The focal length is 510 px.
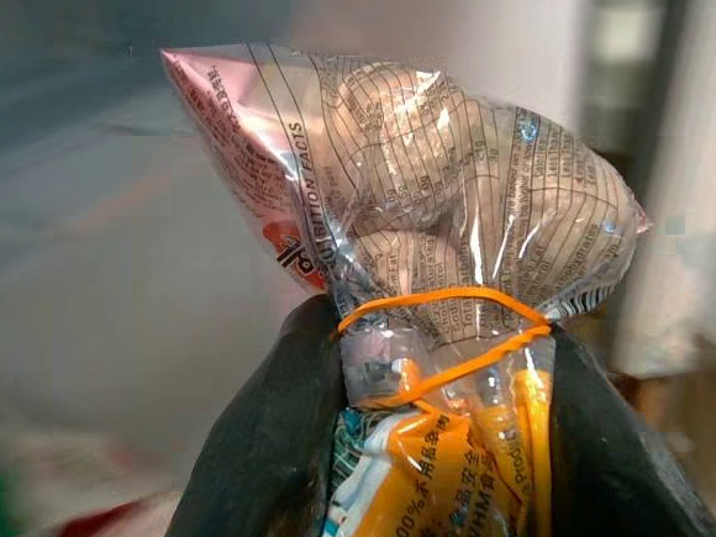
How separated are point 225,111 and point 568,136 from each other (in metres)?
0.058

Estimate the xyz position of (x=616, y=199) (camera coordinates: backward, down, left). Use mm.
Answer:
(-82, -11, -43)

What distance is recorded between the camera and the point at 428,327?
2.81 inches

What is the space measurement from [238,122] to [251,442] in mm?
45

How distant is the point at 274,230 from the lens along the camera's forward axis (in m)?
0.078

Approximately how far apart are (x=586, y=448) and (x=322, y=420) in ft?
0.103

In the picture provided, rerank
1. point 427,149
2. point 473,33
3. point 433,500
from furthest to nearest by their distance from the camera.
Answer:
point 473,33
point 427,149
point 433,500

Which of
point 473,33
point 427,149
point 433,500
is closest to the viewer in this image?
point 433,500

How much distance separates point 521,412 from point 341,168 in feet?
0.143

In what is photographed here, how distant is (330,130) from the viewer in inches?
3.09

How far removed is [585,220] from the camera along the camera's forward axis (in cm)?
7.9

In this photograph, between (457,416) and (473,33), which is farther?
(473,33)

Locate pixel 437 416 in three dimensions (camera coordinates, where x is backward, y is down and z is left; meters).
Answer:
(-0.064, 0.019, -0.010)

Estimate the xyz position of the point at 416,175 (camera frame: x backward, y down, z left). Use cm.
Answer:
(-7.9, -1.5, -0.9)

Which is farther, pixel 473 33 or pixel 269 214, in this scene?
pixel 473 33

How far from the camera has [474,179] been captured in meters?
0.081

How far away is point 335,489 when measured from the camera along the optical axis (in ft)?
0.212

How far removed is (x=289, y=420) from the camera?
0.060 metres

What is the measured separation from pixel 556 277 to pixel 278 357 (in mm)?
44

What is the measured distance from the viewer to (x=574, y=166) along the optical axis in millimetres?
83

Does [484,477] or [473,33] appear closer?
[484,477]

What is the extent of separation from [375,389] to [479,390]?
0.046 feet

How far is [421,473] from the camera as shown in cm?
6.1
